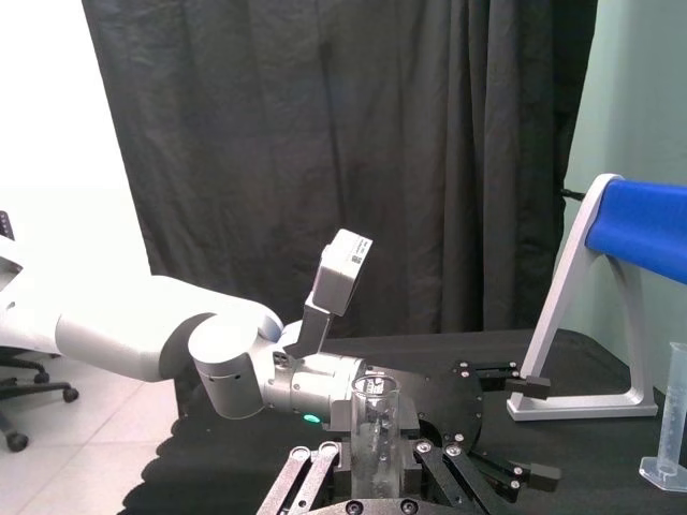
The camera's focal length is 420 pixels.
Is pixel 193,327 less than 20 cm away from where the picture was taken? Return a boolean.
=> false
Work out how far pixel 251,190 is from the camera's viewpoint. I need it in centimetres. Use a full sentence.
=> In camera coordinates, pixel 251,190 has a depth of 118.9 cm.
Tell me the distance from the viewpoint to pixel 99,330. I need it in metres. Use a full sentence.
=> The estimated depth of pixel 99,330 from the camera is 0.384 m.
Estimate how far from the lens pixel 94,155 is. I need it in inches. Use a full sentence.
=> Measured from the camera, pixel 94,155 is 65.6 in away.
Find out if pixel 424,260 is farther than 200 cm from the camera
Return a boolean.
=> false
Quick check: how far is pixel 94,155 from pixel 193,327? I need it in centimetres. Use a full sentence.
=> The distance from pixel 94,155 to pixel 193,327 is 160.6 cm.
